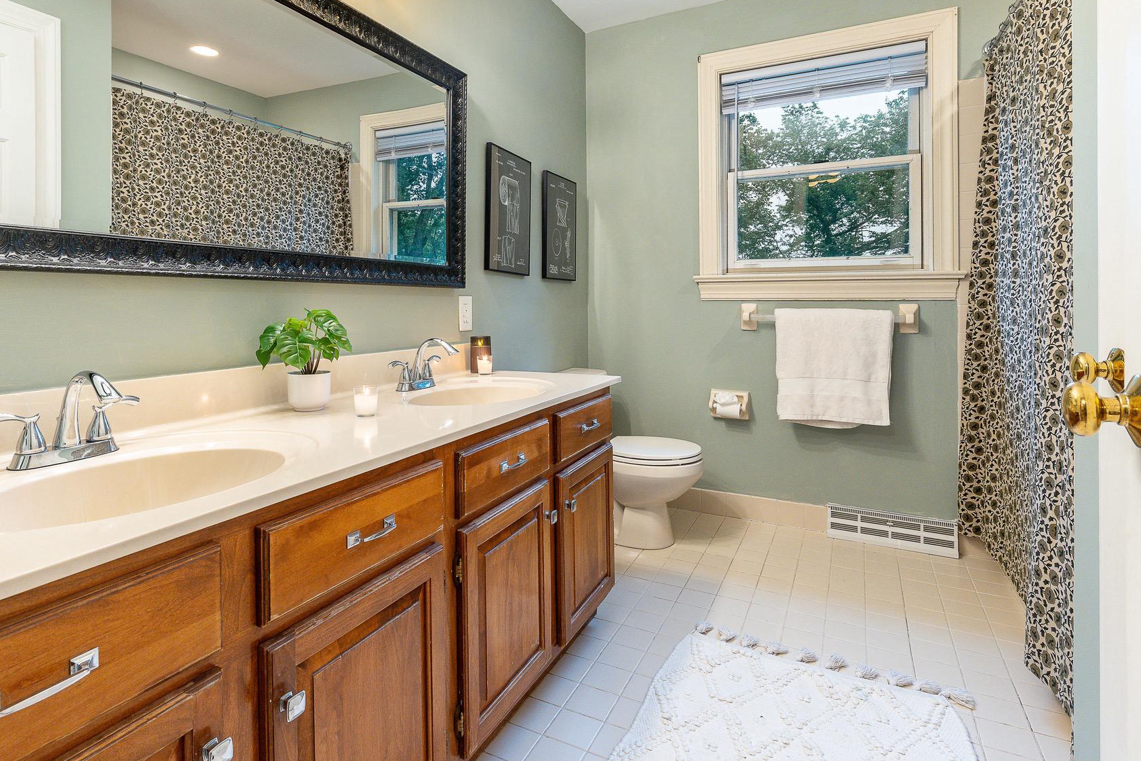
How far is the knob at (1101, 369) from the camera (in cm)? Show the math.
Endpoints: (1069, 370), (1124, 370)
True size: about 8.3 cm
Size in the image = 1124 - 1069 = 55 px
Focal length: about 620 px
Depth = focal length * true size / size in the image = 620 * 8.3 / 55 = 93.6 cm
